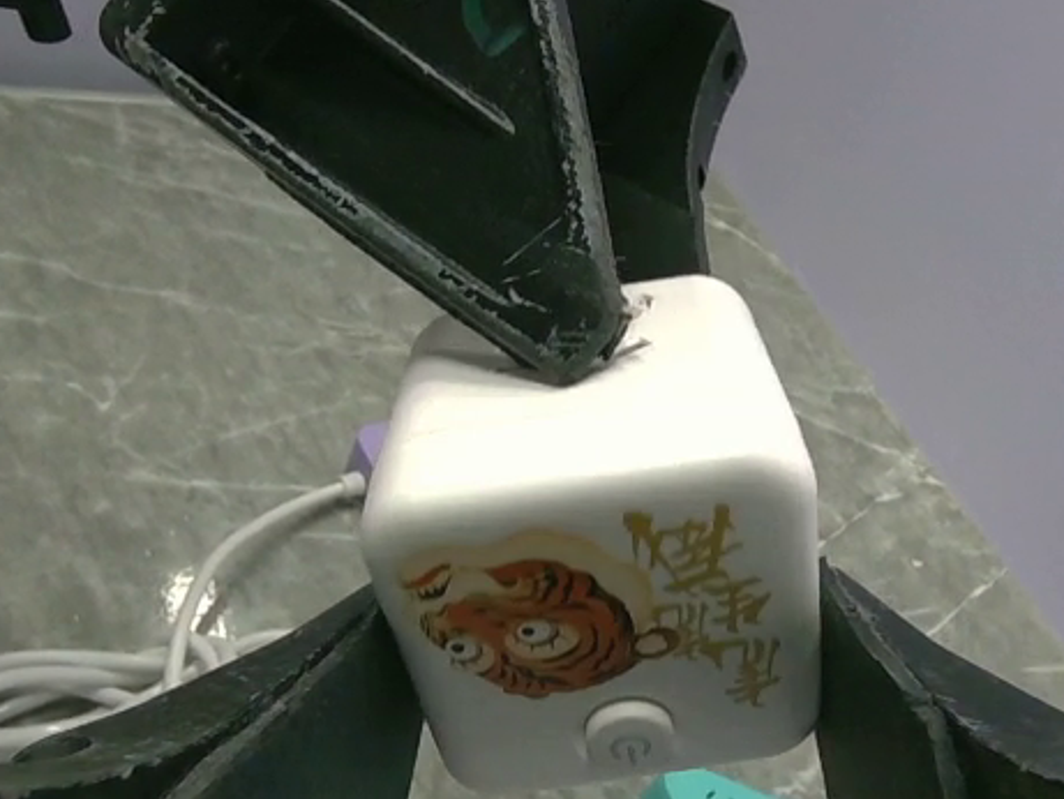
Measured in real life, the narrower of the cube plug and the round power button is the round power button.
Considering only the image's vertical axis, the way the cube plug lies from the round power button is up.
